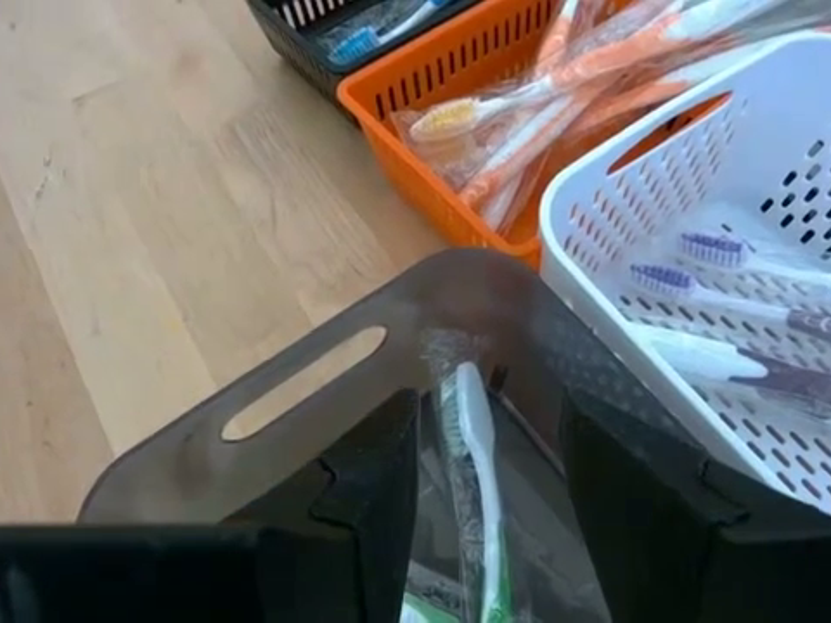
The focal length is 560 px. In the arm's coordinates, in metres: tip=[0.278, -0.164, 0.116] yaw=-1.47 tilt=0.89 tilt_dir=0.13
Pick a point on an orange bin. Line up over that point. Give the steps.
Orange bin: pixel (449, 141)
Spot straight below the gripper: (475, 509)
Gap right in the picture ~ -0.007 m
Gap up in the picture ~ 0.142 m
Picture right, in the arm's axes = (cos(yaw), sin(yaw)) = (cos(-1.47), sin(-1.47)) = (0.101, -0.995)
Picture up, in the arm's axes = (-sin(yaw), cos(yaw)) = (0.995, 0.101)
Move = gap right * picture right + gap up * picture up = -0.007 * (0.101, -0.995) + 0.142 * (0.995, 0.101) = (0.141, 0.021) m
New position = tip + move = (0.278, -0.164) + (0.141, 0.021) = (0.419, -0.143) m
Length of the move = sqrt(0.141**2 + 0.021**2) = 0.143 m
Lined up to begin with (within 0.02 m)? 0.143 >= 0.02, so no
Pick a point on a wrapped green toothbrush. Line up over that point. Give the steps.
Wrapped green toothbrush: pixel (471, 454)
Spot straight below the gripper: (475, 509)
Gap right in the picture ~ -0.001 m
Gap up in the picture ~ 0.017 m
Picture right, in the arm's axes = (cos(yaw), sin(yaw)) = (cos(-1.47), sin(-1.47)) = (0.101, -0.995)
Picture up, in the arm's axes = (-sin(yaw), cos(yaw)) = (0.995, 0.101)
Move = gap right * picture right + gap up * picture up = -0.001 * (0.101, -0.995) + 0.017 * (0.995, 0.101) = (0.017, 0.003) m
New position = tip + move = (0.278, -0.164) + (0.017, 0.003) = (0.295, -0.161) m
Length of the move = sqrt(0.017**2 + 0.003**2) = 0.017 m
Lined up to begin with (within 0.02 m)? 0.017 < 0.02, so yes
